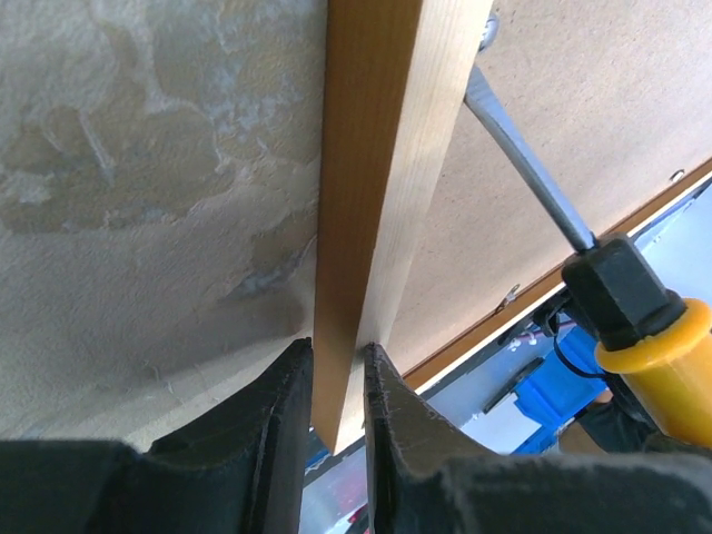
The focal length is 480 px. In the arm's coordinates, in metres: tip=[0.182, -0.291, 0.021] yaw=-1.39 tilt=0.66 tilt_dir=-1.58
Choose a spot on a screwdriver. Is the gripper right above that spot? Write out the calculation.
Screwdriver: pixel (659, 349)
Spot straight below the gripper: (337, 349)
Error right in the image: about 0.024 m
Error up in the image: about 0.067 m
Image right, in the arm's axes = (cos(yaw), sin(yaw)) = (cos(-1.39), sin(-1.39)) = (0.180, -0.984)
Image up, in the arm's axes = (-sin(yaw), cos(yaw)) = (0.984, 0.180)
Move = error right * image right + error up * image up = 0.024 * (0.180, -0.984) + 0.067 * (0.984, 0.180) = (0.070, -0.012) m
New position = tip + move = (0.182, -0.291) + (0.070, -0.012) = (0.252, -0.303) m
Distance to move = sqrt(0.070^2 + (-0.012)^2) = 0.071 m
Lined up (within 0.02 m)? 0.071 >= 0.02, so no
